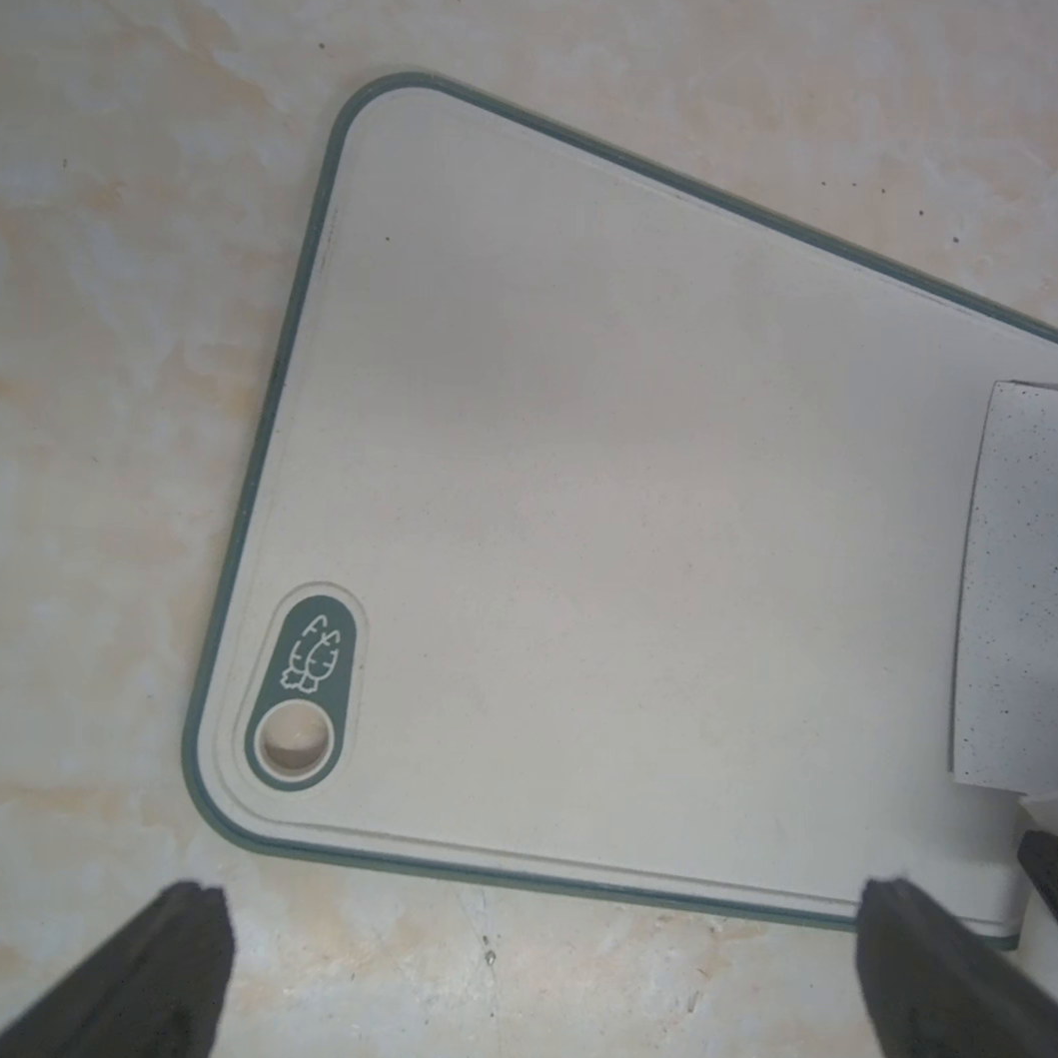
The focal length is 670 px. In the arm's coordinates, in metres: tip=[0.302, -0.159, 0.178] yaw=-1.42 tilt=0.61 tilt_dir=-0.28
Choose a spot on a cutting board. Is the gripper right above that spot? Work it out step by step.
Cutting board: at (580, 640)
Going straight down, the gripper lands at: (385, 674)
Offset right in the image ≈ 0.077 m
Offset up in the image ≈ 0.009 m
Image right, in the arm's axes = (cos(yaw), sin(yaw)) = (cos(-1.42), sin(-1.42)) = (0.150, -0.989)
Image up, in the arm's axes = (-sin(yaw), cos(yaw)) = (0.989, 0.150)
Move = offset right × image right + offset up × image up = 0.077 × (0.150, -0.989) + 0.009 × (0.989, 0.150) = (0.020, -0.075) m
Goal = tip + move = (0.302, -0.159) + (0.020, -0.075) = (0.322, -0.234) m
Distance to move = √(0.020² + (-0.075)²) = 0.078 m
Lined up (within 0.02 m)? 0.078 ≥ 0.02, so no
